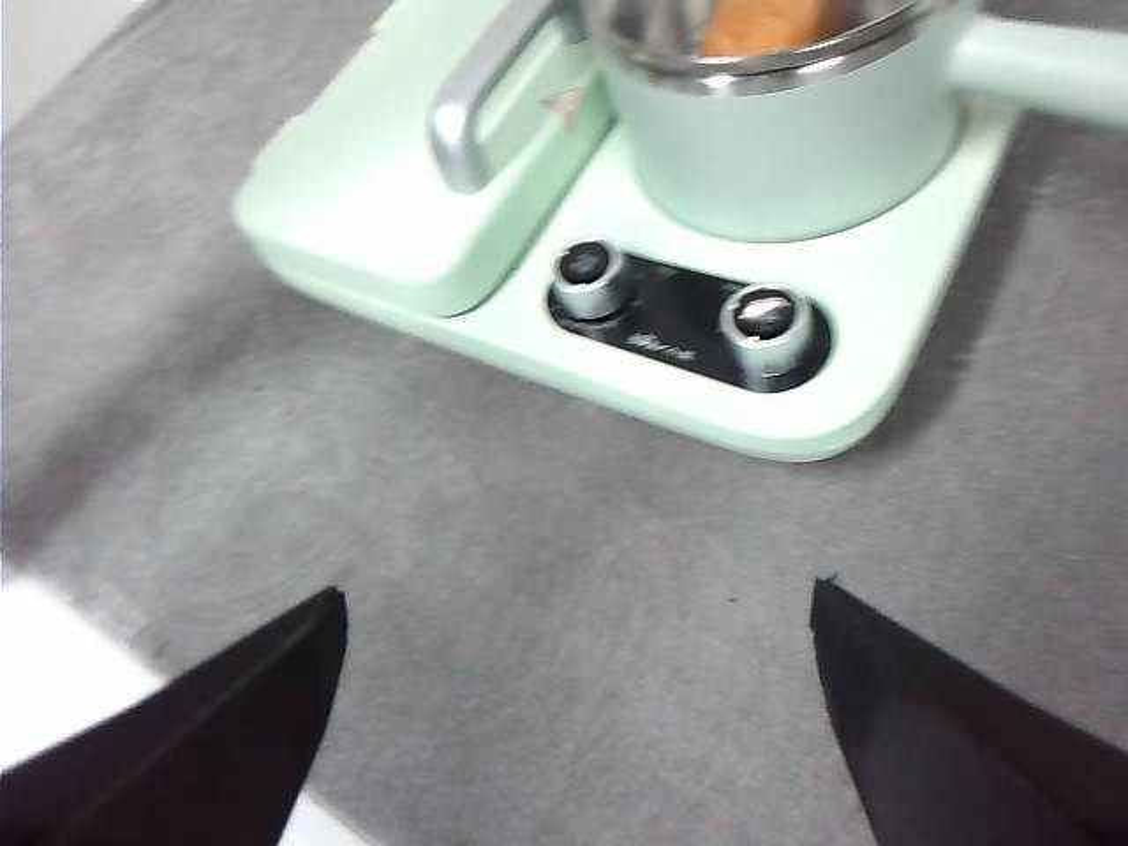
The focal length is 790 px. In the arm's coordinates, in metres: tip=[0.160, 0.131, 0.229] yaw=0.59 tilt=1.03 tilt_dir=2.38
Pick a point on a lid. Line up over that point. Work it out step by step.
Lid: at (758, 62)
Spot straight below the gripper: (773, 826)
Gap right in the image ≈ 0.045 m
Gap up in the image ≈ 0.219 m
Image right, in the arm's axes = (cos(yaw), sin(yaw)) = (cos(0.59), sin(0.59)) = (0.831, 0.556)
Image up, in the arm's axes = (-sin(yaw), cos(yaw)) = (-0.556, 0.831)
Move = gap right · image right + gap up · image up = 0.045 · (0.831, 0.556) + 0.219 · (-0.556, 0.831) = (-0.084, 0.207) m
New position = tip + move = (0.160, 0.131) + (-0.084, 0.207) = (0.076, 0.338) m
Length of the move = √((-0.084)² + 0.207²) = 0.223 m
Lined up to begin with (within 0.02 m)? 0.223 ≥ 0.02, so no
